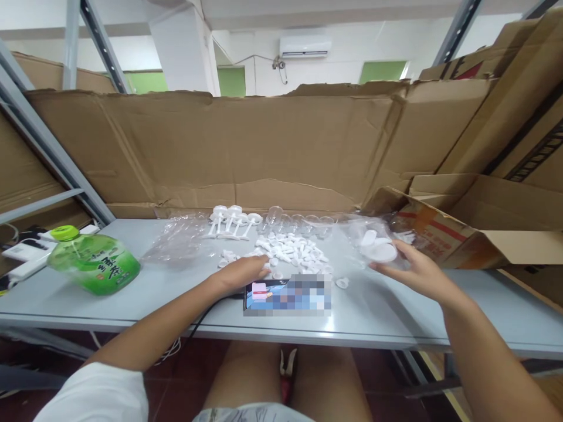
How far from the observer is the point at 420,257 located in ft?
1.020

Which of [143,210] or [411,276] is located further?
[143,210]

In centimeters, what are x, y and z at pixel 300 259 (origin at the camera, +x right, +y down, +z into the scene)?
(4.4, 15.8, 46.4)

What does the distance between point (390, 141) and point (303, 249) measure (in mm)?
408

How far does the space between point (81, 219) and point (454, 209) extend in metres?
1.189

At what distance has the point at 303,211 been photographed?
0.622 m

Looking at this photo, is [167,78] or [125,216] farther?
[167,78]

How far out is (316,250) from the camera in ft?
1.619

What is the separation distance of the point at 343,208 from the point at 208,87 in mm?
2010

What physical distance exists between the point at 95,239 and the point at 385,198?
0.749m

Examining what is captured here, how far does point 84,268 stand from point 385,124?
0.721 meters

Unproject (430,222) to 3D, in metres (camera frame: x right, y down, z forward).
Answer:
(0.352, 0.036, 0.488)

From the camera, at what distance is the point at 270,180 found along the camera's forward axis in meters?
0.566

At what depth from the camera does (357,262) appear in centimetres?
46.7

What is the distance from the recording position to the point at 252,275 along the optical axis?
0.360m

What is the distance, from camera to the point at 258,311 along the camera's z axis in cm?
33.9

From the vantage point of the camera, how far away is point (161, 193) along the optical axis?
0.575 m

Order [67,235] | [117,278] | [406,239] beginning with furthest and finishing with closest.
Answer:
[406,239], [117,278], [67,235]

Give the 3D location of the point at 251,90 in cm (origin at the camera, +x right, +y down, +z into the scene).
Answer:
(-47.5, -247.8, 281.2)

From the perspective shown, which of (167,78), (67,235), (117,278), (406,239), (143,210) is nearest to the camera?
(67,235)

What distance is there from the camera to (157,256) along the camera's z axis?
1.425ft

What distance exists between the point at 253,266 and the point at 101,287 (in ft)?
0.990

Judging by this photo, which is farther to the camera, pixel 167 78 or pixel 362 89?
pixel 167 78
